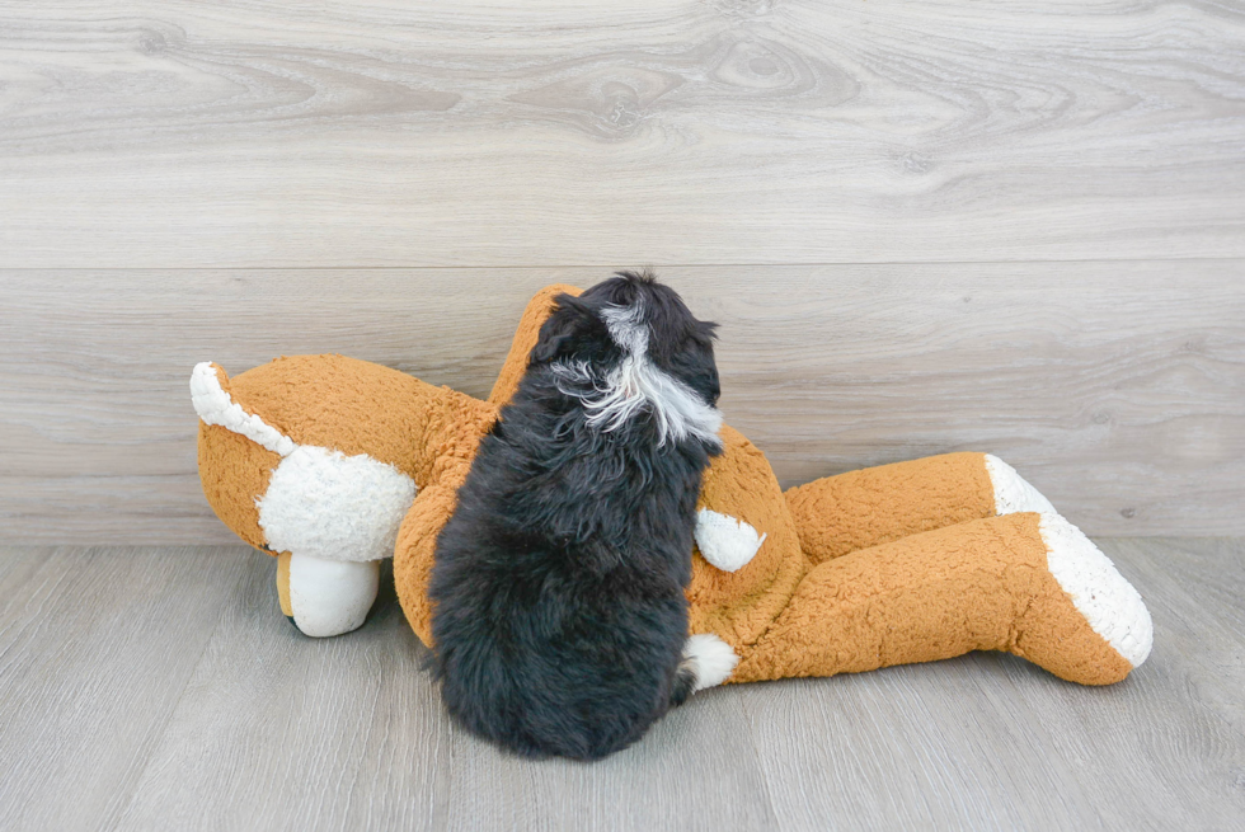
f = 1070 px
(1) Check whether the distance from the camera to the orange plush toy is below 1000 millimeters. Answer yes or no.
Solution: yes
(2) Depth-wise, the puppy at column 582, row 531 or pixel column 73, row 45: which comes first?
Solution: the puppy at column 582, row 531
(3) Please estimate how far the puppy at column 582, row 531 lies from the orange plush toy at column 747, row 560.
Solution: 122 millimeters
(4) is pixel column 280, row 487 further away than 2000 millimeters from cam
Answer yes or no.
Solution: no
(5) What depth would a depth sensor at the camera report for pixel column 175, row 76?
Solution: 722 millimeters
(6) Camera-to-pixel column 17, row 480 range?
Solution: 815 millimeters
